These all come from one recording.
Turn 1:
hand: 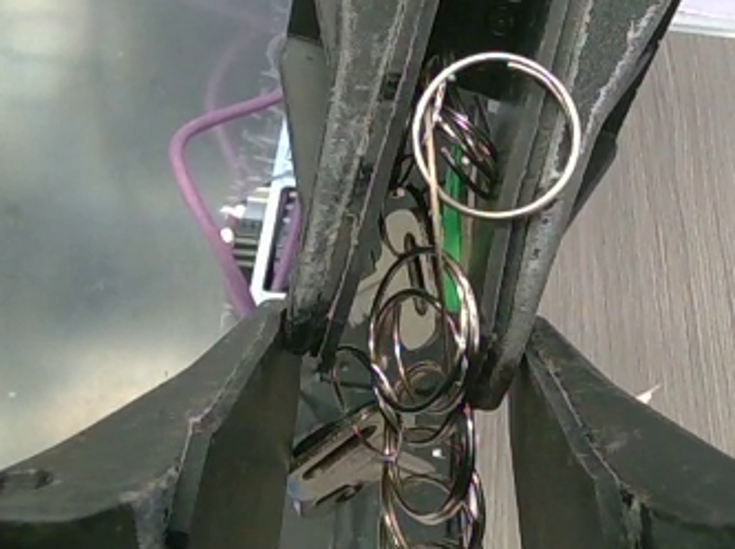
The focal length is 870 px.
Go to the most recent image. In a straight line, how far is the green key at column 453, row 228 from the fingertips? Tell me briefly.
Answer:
Around 0.032 m to the green key at column 453, row 228.
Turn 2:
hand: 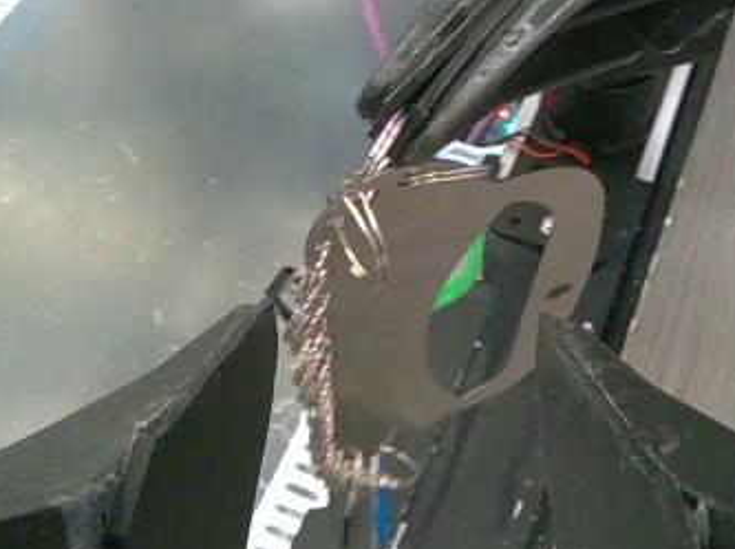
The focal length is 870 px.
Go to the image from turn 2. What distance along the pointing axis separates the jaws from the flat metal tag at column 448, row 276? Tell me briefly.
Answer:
Estimated 0.034 m.
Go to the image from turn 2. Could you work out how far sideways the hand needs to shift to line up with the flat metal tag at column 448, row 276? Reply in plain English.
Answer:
Roughly 0.010 m right for the flat metal tag at column 448, row 276.
